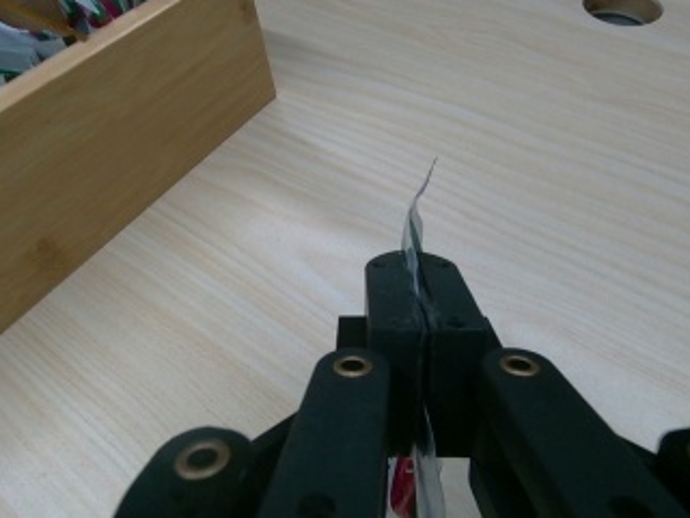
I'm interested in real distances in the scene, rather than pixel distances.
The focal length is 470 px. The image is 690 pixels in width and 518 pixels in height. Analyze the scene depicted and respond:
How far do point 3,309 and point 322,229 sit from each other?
13.4 cm

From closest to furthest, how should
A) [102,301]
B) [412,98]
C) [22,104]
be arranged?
[22,104] < [102,301] < [412,98]

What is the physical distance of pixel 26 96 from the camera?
0.167 meters

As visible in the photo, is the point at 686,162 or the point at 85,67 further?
the point at 686,162

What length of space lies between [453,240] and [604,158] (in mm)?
94

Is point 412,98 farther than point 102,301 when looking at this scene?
Yes

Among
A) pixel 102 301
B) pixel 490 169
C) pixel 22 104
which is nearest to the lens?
pixel 22 104

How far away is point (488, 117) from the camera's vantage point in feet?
0.824

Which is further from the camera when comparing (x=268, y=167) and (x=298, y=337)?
(x=268, y=167)

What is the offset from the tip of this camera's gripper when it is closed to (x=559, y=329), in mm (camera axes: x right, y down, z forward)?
(70, 21, 67)

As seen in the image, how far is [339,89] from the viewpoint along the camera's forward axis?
0.275 m

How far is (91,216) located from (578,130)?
0.241 meters

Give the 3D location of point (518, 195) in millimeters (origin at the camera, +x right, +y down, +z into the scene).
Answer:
(83, -30, 219)

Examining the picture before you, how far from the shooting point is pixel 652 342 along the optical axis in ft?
0.567

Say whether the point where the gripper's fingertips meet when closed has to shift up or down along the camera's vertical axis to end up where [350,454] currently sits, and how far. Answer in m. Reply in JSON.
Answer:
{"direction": "down", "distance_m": 0.016}

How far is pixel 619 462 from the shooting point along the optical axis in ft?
0.167

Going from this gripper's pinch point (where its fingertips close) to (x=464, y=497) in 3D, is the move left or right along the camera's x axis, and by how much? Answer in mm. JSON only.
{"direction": "right", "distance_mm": 23}

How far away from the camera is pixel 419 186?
0.744 ft

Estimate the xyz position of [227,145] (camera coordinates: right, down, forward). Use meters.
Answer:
(-0.062, -0.061, 0.254)

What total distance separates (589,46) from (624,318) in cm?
19.1

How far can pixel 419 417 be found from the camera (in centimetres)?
8.2

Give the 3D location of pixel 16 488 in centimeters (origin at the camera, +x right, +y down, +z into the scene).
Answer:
(-11.1, 7.8, 16.3)

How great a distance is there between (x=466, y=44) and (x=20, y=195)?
255mm

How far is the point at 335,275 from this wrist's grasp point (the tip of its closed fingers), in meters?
0.092

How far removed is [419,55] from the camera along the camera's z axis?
289 millimetres

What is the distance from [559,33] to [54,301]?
319mm

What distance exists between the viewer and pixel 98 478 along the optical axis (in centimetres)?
16.3
